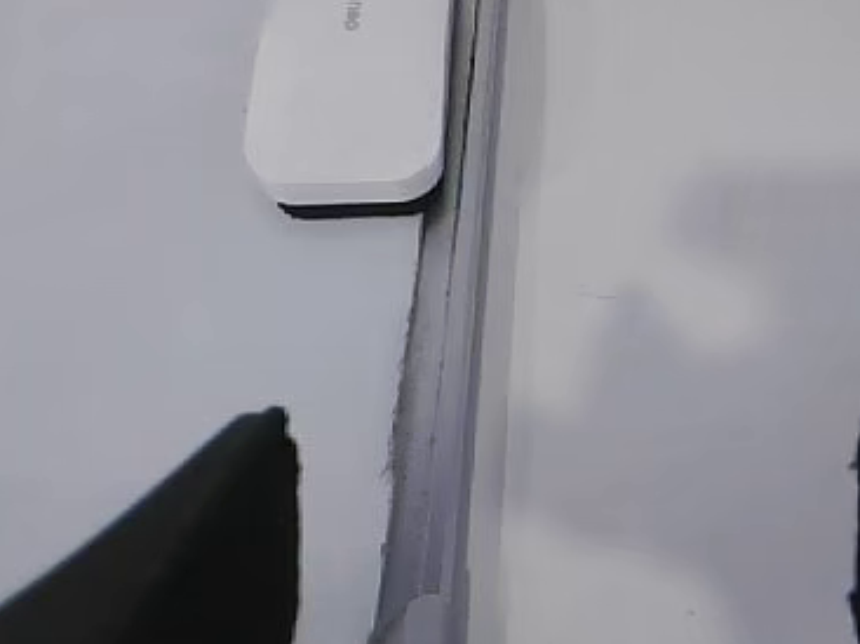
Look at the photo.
end effector lateral offset to the white oblong plastic eraser	6.6 centimetres to the left.
forward fingertip travel left to the white oblong plastic eraser	24.4 centimetres.
